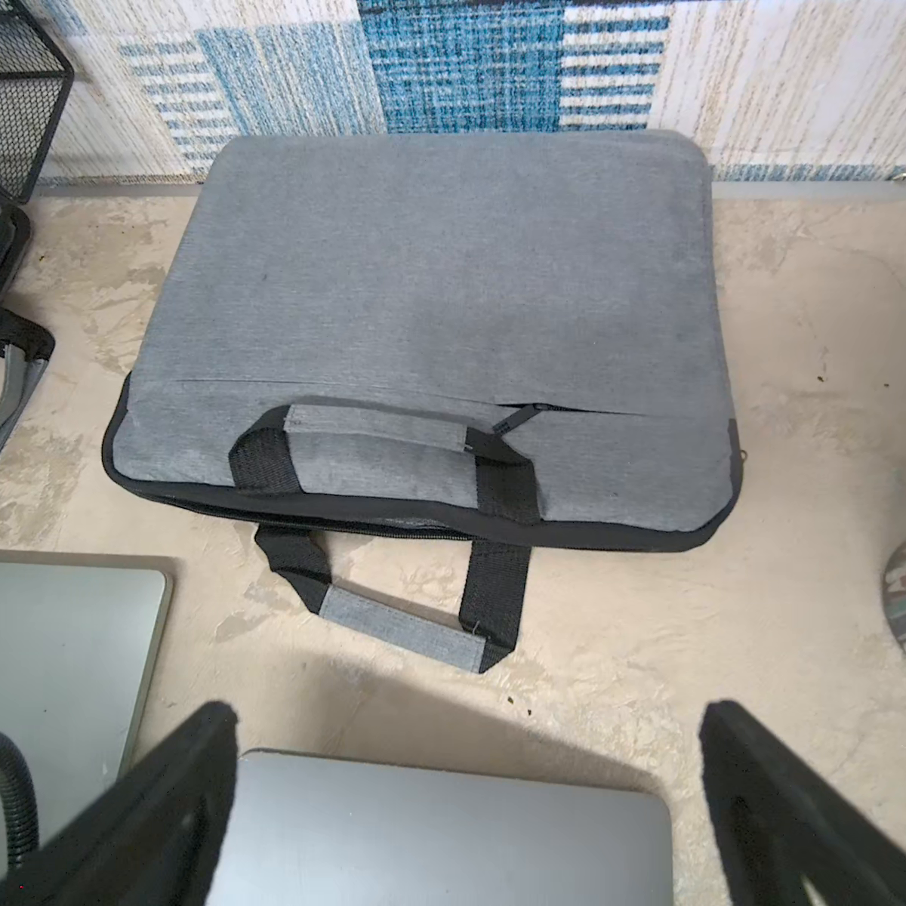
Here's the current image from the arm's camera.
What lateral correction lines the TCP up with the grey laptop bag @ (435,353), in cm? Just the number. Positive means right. -2.6
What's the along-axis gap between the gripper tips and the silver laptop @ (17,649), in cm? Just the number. 16.9
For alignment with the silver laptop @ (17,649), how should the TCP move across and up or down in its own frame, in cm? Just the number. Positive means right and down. -28.7, 16.0
